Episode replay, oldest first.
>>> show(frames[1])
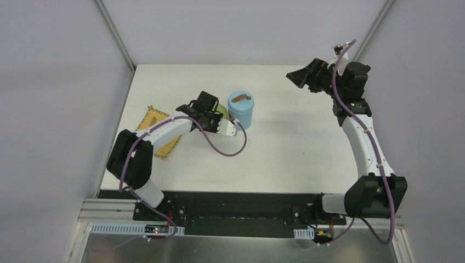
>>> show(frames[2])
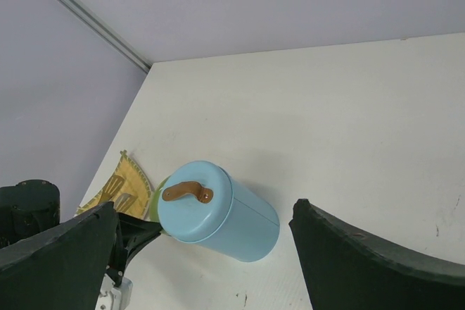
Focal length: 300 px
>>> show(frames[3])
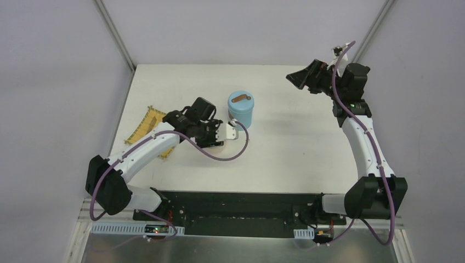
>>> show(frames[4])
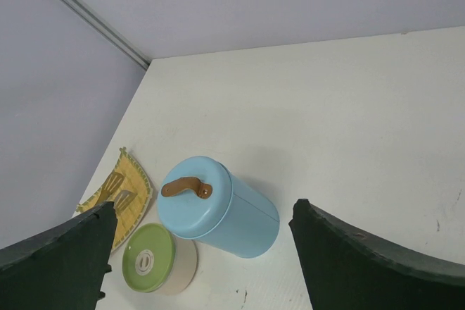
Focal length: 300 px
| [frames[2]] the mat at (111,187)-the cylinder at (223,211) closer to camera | the cylinder |
